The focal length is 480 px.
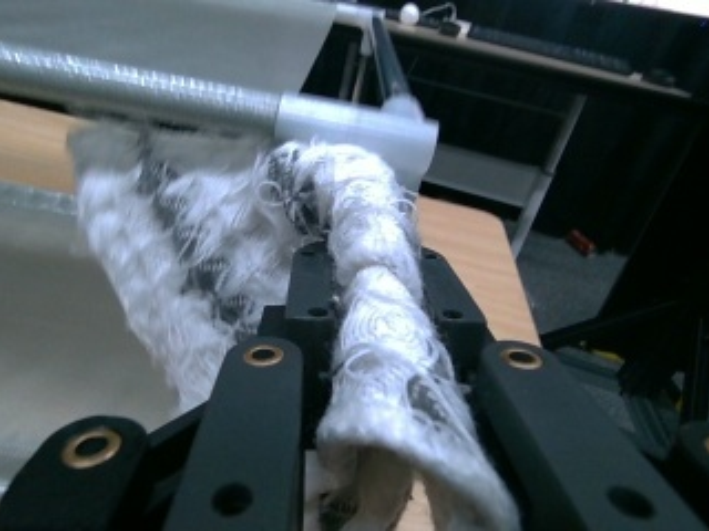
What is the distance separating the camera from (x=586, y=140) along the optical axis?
1.84 meters

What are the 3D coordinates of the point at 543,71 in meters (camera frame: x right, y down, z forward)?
(0.444, -0.457, 1.157)

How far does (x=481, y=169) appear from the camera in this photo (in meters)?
1.72

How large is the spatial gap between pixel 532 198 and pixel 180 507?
5.802 feet

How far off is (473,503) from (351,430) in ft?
0.06

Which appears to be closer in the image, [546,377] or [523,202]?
[546,377]

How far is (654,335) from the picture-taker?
1276 millimetres

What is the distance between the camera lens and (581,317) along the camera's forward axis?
1629 mm

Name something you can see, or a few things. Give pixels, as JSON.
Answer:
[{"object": "top rail", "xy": [78, 71]}]

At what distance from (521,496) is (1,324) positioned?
323 mm

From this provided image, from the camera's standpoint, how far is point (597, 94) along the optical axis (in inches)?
44.95

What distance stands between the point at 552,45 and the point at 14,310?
4.674 ft

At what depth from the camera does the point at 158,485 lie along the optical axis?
63mm

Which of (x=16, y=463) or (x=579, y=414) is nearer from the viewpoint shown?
(x=579, y=414)

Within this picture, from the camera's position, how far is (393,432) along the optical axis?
0.213 feet

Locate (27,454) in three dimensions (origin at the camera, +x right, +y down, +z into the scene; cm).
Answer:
(-15.5, 9.0, 21.8)

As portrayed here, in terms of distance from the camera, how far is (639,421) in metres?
1.25

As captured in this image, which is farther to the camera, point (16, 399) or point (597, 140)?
point (597, 140)
